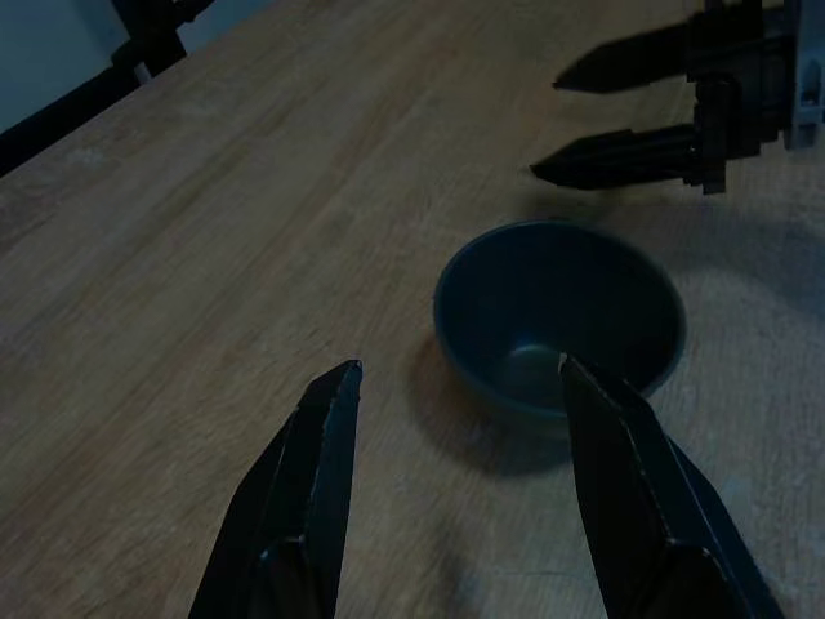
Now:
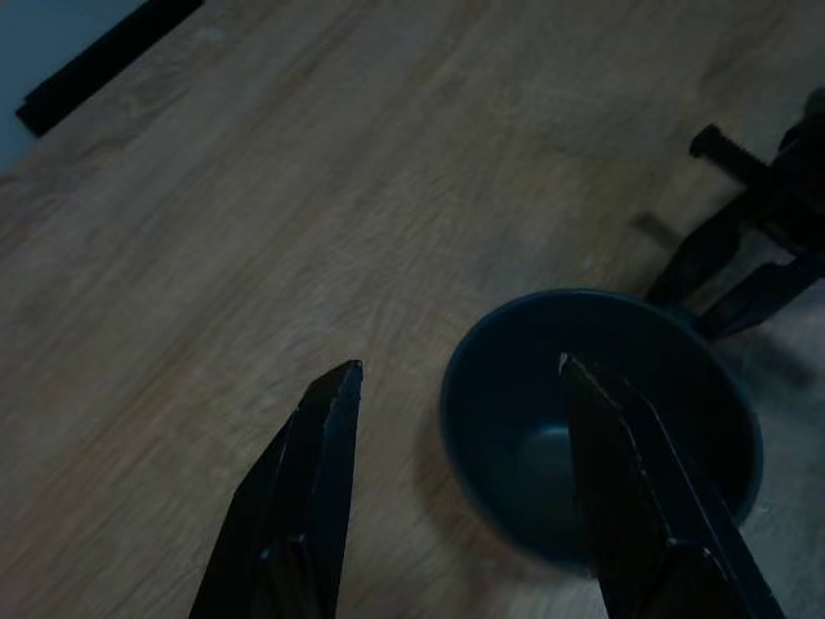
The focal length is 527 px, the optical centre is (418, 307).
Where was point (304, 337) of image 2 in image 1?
[142, 538]
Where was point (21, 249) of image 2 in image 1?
out of view
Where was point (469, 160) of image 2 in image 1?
[352, 309]
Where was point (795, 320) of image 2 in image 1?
hidden
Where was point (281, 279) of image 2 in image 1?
[124, 458]
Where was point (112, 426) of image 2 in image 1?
out of view
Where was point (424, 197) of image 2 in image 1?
[300, 354]
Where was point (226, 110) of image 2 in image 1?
[90, 243]
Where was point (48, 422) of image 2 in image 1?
out of view
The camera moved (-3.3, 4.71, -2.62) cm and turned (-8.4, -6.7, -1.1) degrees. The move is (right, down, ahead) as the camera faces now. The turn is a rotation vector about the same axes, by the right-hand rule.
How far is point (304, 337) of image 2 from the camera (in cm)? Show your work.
Match in image 1: (142, 538)
Lens distortion: small
With the camera's turn undone = (142, 538) rotated by (8.4, 6.7, 1.1) degrees = (224, 438)
Disparity in y = 438 - 337 = 101 px
Pixels from centre = 438 - 307 = 131 px
Depth = (focal length * move down - pixels from centre * move ahead) / disparity = (527 * 4.71 - 131 * (-2.62)) / 101 = (2482.17 - (-343.22)) / 101 = 2825.39 / 101 = 28.0 cm
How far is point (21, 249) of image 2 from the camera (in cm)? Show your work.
Match in image 1: out of view, so can't triangulate
Depth by eye: about 33.8 cm
